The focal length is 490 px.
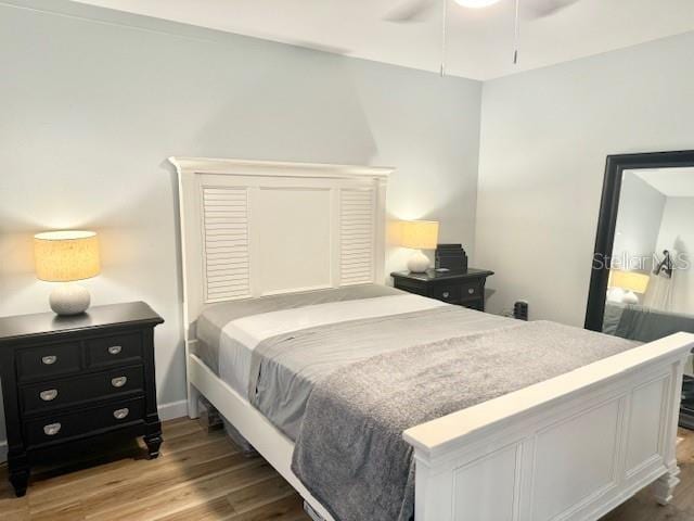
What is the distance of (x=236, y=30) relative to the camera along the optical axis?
2.96 metres

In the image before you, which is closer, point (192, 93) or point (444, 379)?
point (444, 379)

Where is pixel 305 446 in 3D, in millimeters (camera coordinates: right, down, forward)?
(-155, 689, 1800)

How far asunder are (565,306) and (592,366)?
212 centimetres

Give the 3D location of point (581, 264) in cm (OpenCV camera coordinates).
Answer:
(178, 3, 369)

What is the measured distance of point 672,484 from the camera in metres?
2.22

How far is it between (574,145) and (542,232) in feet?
2.33

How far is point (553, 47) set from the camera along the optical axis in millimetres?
3289

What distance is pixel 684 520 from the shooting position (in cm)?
213

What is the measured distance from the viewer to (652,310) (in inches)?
128

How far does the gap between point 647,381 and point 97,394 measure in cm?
255

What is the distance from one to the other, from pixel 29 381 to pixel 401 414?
1814 mm

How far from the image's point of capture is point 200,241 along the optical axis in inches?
117

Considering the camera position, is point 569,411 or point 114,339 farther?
point 114,339

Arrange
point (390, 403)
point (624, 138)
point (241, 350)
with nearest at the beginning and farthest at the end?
point (390, 403), point (241, 350), point (624, 138)

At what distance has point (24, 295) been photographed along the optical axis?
2574 millimetres

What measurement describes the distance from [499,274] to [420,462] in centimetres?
328

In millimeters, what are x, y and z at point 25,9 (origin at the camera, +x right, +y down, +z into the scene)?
(-1612, -1258, 2436)

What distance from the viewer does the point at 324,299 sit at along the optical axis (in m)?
3.20

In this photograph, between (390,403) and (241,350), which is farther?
(241,350)

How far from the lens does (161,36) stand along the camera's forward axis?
9.16 feet

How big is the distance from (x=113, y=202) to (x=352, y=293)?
63.0 inches

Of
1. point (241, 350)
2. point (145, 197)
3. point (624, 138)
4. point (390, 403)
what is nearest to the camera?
point (390, 403)
